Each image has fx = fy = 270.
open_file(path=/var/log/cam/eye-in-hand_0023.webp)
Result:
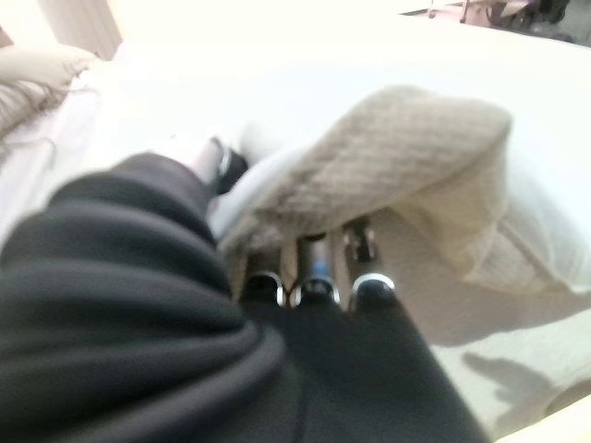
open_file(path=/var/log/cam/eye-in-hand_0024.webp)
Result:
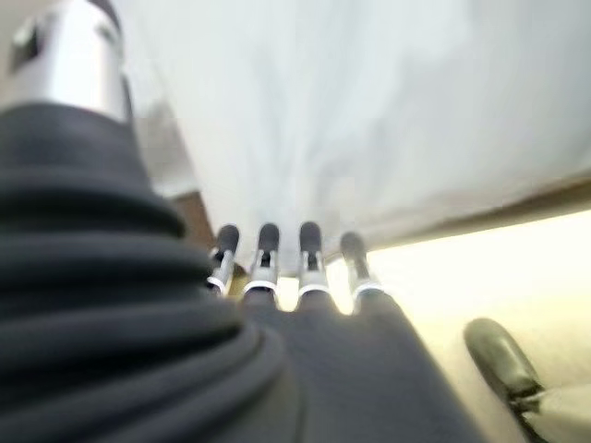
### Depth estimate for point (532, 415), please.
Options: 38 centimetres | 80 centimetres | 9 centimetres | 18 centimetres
38 centimetres

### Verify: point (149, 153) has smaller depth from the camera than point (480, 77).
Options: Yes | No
No

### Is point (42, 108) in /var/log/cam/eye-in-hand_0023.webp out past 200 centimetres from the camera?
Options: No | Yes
No

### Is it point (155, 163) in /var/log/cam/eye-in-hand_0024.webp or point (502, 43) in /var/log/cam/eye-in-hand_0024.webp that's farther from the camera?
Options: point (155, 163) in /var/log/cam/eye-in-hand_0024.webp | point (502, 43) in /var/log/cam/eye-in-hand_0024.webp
point (155, 163) in /var/log/cam/eye-in-hand_0024.webp

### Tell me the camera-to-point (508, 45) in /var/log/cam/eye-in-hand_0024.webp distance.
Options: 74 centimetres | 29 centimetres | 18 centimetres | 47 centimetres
18 centimetres

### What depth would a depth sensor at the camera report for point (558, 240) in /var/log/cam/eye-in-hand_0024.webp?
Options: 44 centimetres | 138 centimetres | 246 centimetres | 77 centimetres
44 centimetres

